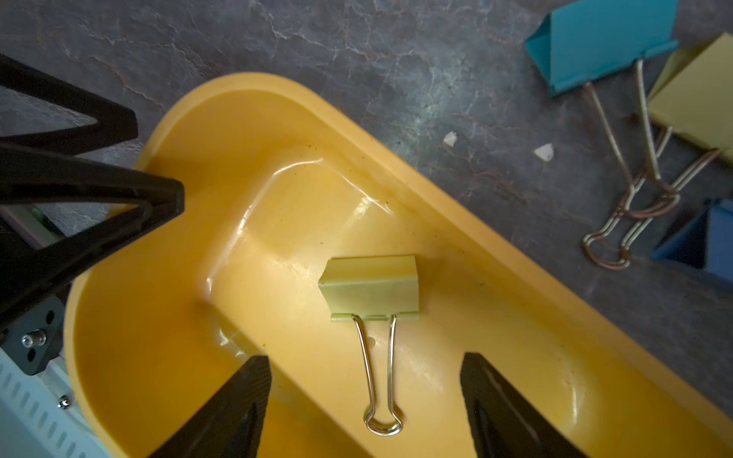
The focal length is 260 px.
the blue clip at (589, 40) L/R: right
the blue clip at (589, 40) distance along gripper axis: 77 millimetres
